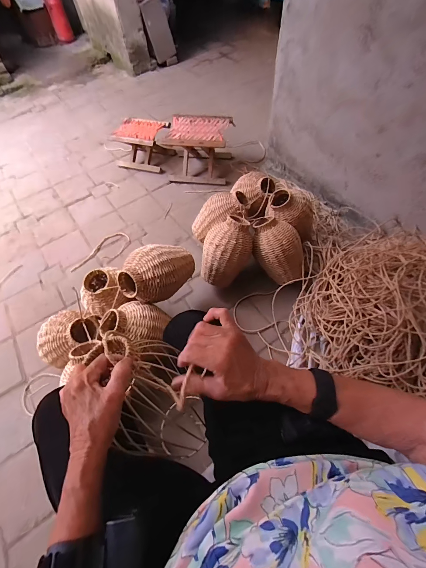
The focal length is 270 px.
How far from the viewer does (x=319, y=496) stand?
258 mm

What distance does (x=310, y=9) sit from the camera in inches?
37.07

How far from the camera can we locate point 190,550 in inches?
10.17

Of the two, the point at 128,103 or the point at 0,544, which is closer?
the point at 0,544

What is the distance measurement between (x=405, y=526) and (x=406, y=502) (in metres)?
0.026

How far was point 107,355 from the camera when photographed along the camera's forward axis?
1.185ft

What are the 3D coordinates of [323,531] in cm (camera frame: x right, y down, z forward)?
(8.9, 20.1, 21.8)

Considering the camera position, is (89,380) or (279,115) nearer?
(89,380)

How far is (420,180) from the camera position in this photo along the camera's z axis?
38.60 inches

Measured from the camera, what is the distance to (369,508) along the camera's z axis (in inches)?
8.19

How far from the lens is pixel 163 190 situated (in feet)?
4.953

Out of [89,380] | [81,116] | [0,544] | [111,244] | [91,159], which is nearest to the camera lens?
[89,380]

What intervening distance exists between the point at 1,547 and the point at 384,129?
1.721 meters

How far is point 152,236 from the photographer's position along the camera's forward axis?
1305 mm

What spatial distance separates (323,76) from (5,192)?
173.8cm

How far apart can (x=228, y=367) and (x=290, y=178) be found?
139.3 centimetres

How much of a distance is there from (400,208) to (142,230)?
3.751 feet

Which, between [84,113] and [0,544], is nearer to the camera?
[0,544]

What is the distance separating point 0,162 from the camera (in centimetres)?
170.6

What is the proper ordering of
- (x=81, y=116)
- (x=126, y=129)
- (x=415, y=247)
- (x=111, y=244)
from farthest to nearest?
(x=81, y=116) → (x=126, y=129) → (x=111, y=244) → (x=415, y=247)

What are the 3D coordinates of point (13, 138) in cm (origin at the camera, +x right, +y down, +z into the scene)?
(-142.6, -103.6, 191.4)

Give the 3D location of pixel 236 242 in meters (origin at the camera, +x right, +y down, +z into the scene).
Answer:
(0.082, -0.144, 0.927)

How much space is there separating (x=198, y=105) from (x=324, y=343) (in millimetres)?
2145
